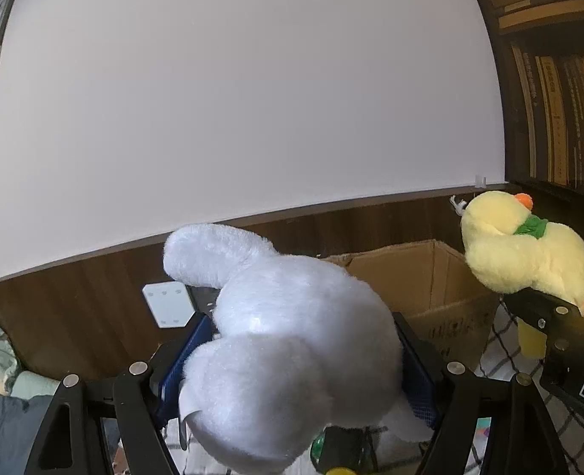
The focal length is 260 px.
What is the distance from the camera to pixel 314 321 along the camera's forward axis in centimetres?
7.7

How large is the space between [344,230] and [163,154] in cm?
30.8

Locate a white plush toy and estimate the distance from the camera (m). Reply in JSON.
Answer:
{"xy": [290, 340], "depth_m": 0.070}

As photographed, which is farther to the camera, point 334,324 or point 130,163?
point 130,163

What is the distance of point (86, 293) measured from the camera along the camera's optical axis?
0.404 m

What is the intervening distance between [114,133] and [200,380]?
0.455m

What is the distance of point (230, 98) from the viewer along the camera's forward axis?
13.57 inches

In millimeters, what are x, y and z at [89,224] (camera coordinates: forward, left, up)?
(396, 393, 30)

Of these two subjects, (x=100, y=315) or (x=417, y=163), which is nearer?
(x=417, y=163)

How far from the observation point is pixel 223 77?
332 mm

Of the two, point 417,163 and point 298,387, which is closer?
point 298,387

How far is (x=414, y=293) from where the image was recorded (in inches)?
13.98

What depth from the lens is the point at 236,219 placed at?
0.397 metres

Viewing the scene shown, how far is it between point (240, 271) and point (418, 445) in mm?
280

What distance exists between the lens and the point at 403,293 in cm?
35.4

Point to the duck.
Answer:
[525,251]

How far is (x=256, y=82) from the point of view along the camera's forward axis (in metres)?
0.339

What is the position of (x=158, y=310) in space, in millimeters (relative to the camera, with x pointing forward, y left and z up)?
(405, 237, -127)

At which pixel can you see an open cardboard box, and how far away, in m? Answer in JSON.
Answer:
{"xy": [427, 281], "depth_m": 0.350}
